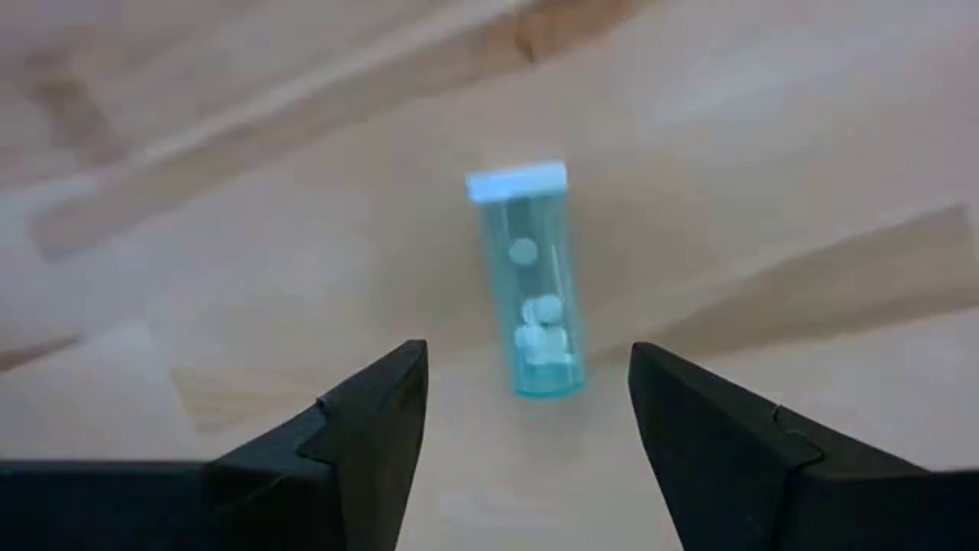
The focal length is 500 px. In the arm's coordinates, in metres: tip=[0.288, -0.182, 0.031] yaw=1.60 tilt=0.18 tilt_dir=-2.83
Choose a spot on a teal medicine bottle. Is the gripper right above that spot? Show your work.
Teal medicine bottle: at (531, 291)
Spot straight below the gripper: (533, 321)
Offset right in the picture: about -0.001 m
Offset up in the picture: about 0.009 m
Picture right, in the arm's axes = (cos(yaw), sin(yaw)) = (cos(1.60), sin(1.60)) = (-0.029, 1.000)
Picture up, in the arm's axes = (-sin(yaw), cos(yaw)) = (-1.000, -0.029)
Move = offset right * picture right + offset up * picture up = -0.001 * (-0.029, 1.000) + 0.009 * (-1.000, -0.029) = (-0.009, -0.001) m
New position = tip + move = (0.288, -0.182) + (-0.009, -0.001) = (0.279, -0.183) m
Length of the move = sqrt((-0.009)^2 + (-0.001)^2) = 0.009 m
Lined up (within 0.02 m)? 0.009 < 0.02, so yes
